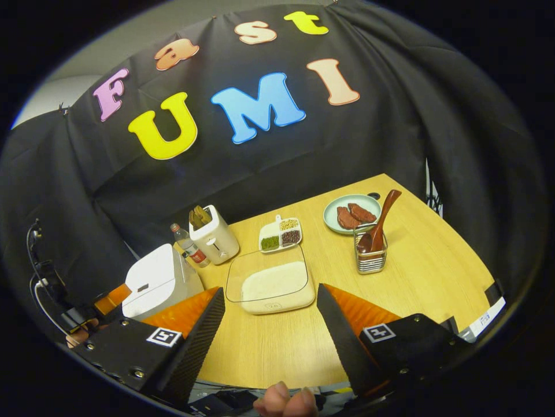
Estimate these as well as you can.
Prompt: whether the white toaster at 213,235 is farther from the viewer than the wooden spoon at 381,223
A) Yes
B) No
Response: A

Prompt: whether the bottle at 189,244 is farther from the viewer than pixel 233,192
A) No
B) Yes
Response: A

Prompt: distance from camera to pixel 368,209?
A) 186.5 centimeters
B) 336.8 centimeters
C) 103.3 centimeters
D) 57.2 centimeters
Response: D

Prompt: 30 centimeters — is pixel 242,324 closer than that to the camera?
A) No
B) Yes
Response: A

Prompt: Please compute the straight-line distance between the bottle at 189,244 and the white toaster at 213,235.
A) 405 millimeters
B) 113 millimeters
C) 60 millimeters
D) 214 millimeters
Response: B

